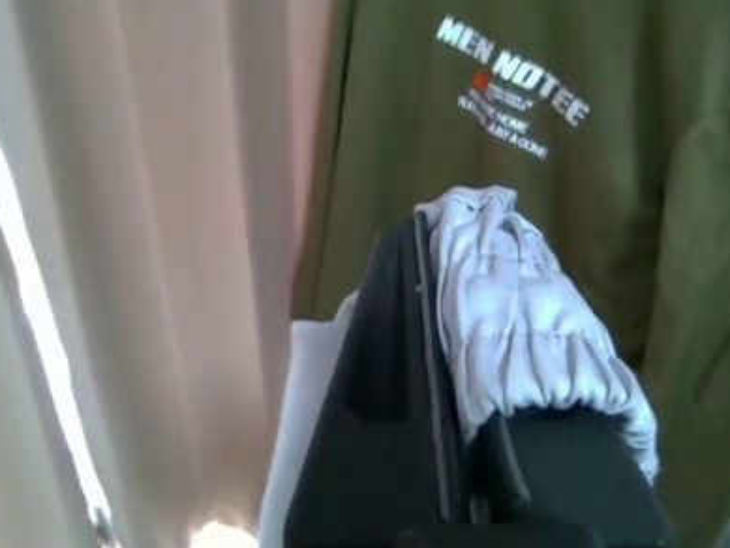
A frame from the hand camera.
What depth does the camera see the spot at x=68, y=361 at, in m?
0.615 m.
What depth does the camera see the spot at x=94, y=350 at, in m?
0.630 m.
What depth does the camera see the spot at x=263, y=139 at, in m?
0.592 m.
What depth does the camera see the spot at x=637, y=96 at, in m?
0.395 m.
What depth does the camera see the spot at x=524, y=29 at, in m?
0.436 m.
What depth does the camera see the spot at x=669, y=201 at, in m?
0.388 m.
